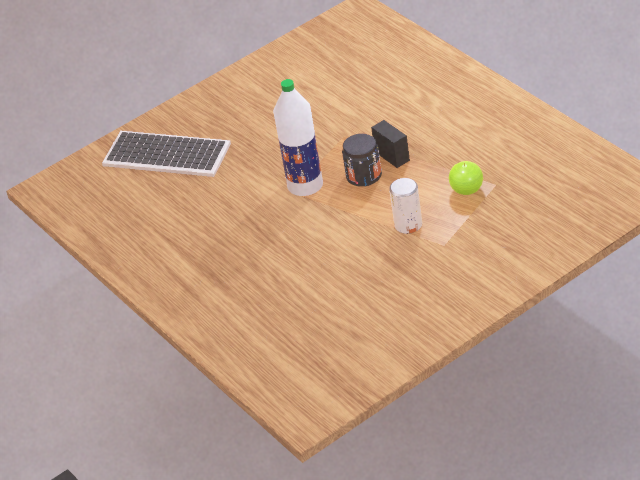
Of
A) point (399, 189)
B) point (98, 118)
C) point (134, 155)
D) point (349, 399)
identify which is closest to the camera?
point (349, 399)

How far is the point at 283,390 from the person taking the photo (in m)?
4.039

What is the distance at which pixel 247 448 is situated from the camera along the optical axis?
476.8 cm

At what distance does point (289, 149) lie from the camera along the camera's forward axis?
174.08 inches

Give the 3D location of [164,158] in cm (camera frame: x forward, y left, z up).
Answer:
(466.6, 38.9, 20.4)

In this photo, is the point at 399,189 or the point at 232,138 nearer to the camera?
the point at 399,189

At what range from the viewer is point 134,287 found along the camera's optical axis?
434.8 centimetres

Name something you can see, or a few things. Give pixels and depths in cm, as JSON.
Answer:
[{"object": "keyboard", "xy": [166, 153], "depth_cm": 467.9}, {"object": "can", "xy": [405, 205], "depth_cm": 429.9}]

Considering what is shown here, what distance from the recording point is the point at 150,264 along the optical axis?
440.1 cm

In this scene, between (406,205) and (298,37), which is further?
(298,37)

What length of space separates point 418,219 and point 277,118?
407mm

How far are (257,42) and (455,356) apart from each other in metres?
2.259

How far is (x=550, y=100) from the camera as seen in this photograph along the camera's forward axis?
5.663m

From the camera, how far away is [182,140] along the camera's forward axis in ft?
15.469

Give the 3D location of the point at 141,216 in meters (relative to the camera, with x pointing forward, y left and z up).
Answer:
(4.536, 0.434, 0.057)

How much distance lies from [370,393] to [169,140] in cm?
104.6

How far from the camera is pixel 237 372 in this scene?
13.445ft

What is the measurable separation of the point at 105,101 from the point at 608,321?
74.35 inches
